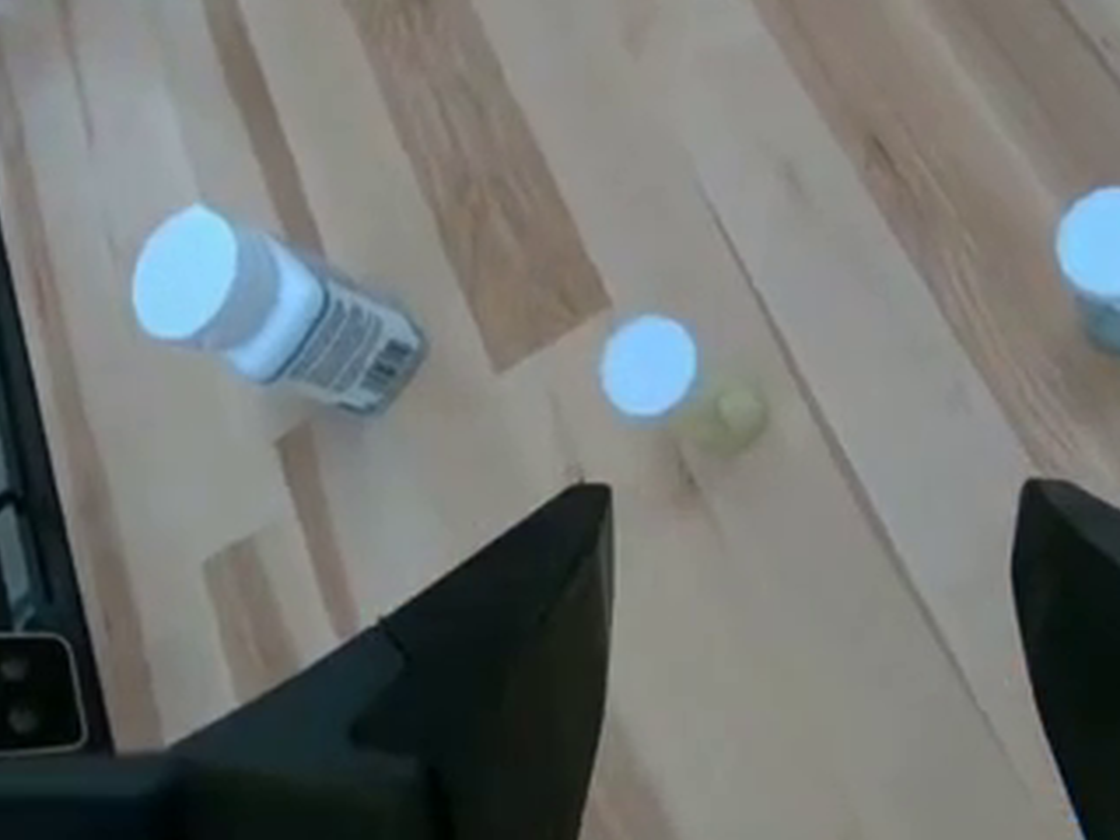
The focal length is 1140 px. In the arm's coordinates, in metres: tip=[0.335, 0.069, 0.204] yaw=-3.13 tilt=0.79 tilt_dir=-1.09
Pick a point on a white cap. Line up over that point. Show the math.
White cap: at (1111, 239)
Going straight down, the gripper lands at: (1093, 655)
Gap right in the image ≈ 0.021 m
Gap up in the image ≈ 0.087 m
Image right, in the arm's axes = (cos(yaw), sin(yaw)) = (cos(-3.13), sin(-3.13)) = (-1.000, -0.012)
Image up, in the arm's axes = (-sin(yaw), cos(yaw)) = (0.012, -1.000)
Move = gap right * image right + gap up * image up = 0.021 * (-1.000, -0.012) + 0.087 * (0.012, -1.000) = (-0.020, -0.087) m
Target = tip + move = (0.335, 0.069) + (-0.020, -0.087) = (0.315, -0.018) m
Distance to move = sqrt((-0.020)^2 + (-0.087)^2) = 0.089 m
Lined up before moving (within 0.02 m)? 0.089 >= 0.02, so no
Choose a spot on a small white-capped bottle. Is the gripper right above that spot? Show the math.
Small white-capped bottle: at (232, 295)
Going straight down, the gripper lands at: (1093, 655)
Gap right in the image ≈ -0.212 m
Gap up in the image ≈ 0.097 m
Image right, in the arm's axes = (cos(yaw), sin(yaw)) = (cos(-3.13), sin(-3.13)) = (-1.000, -0.012)
Image up, in the arm's axes = (-sin(yaw), cos(yaw)) = (0.012, -1.000)
Move = gap right * image right + gap up * image up = -0.212 * (-1.000, -0.012) + 0.097 * (0.012, -1.000) = (0.213, -0.094) m
Target = tip + move = (0.335, 0.069) + (0.213, -0.094) = (0.548, -0.025) m
Distance to move = sqrt(0.213^2 + (-0.094)^2) = 0.233 m
Lined up (within 0.02 m)? 0.233 >= 0.02, so no
